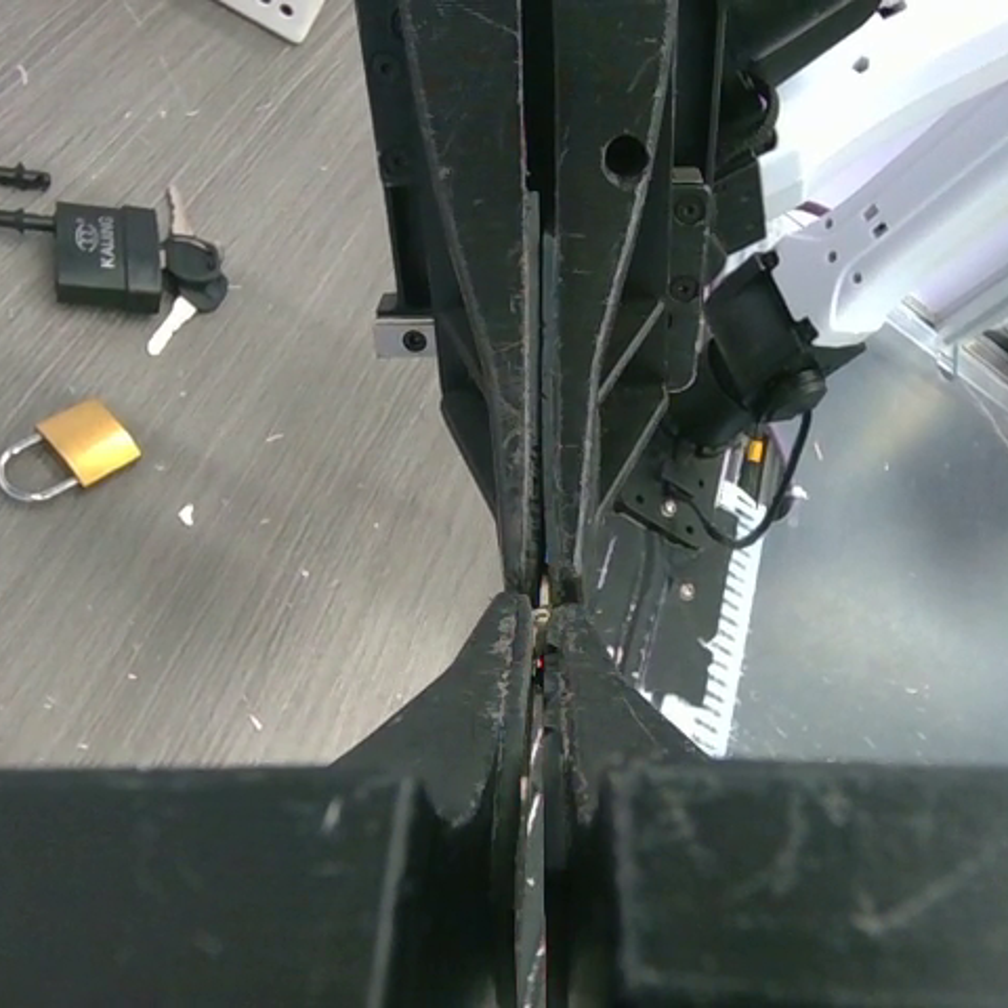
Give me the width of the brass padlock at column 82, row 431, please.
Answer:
3.3 centimeters
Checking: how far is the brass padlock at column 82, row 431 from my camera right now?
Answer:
42.0 centimeters
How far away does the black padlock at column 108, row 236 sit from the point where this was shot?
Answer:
45.3 centimeters
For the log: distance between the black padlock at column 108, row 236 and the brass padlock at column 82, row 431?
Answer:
10.6 centimeters
